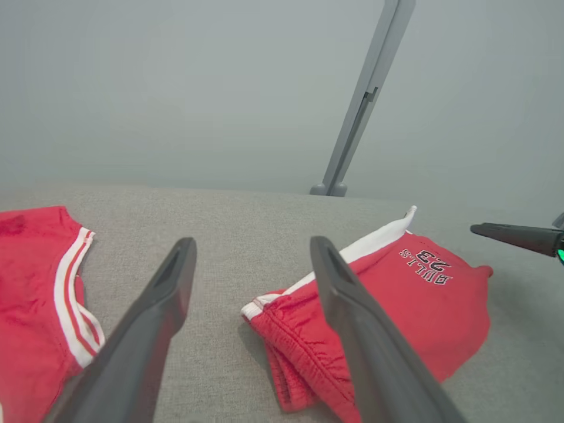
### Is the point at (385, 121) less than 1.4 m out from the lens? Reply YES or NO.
YES

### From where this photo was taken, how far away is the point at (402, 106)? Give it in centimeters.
74.5 cm

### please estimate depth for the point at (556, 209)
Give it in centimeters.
111.6 cm

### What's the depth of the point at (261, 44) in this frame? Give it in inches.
22.9 in

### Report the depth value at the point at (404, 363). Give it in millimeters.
60 mm

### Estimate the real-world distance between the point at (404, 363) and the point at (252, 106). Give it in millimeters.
652 mm

